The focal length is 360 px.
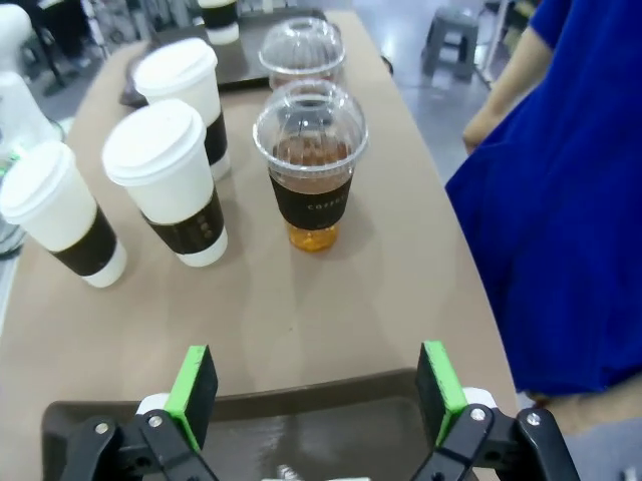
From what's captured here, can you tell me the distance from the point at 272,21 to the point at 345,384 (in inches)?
28.90

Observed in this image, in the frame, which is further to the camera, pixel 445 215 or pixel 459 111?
pixel 459 111

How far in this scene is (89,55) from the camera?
213.6 centimetres

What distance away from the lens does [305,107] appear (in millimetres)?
248

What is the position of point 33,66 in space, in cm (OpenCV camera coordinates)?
(-274.4, -175.0, 232.9)

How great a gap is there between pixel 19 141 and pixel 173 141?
703 mm

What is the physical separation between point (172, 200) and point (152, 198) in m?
0.016

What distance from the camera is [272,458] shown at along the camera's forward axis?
276 millimetres

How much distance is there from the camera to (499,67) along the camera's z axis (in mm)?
2191

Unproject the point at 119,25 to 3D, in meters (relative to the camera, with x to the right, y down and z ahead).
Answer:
(-1.637, -1.823, 2.213)

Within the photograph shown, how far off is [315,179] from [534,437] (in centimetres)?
22.9

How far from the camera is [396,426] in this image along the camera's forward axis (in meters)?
0.290

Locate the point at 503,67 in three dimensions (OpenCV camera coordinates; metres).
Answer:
(1.324, -1.340, 2.198)

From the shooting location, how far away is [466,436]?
0.263 ft

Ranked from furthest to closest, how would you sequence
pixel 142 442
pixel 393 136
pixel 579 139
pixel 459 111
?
pixel 459 111
pixel 393 136
pixel 579 139
pixel 142 442

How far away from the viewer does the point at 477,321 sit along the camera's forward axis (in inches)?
13.59

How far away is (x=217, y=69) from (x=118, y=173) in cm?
44.4

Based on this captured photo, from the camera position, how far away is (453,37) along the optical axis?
6.708 feet

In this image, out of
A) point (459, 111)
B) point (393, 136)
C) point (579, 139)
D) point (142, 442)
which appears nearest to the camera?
point (142, 442)

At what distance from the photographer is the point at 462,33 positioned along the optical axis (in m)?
1.834

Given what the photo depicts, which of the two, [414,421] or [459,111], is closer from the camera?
[414,421]

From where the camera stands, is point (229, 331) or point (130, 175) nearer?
point (130, 175)

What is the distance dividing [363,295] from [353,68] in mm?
423
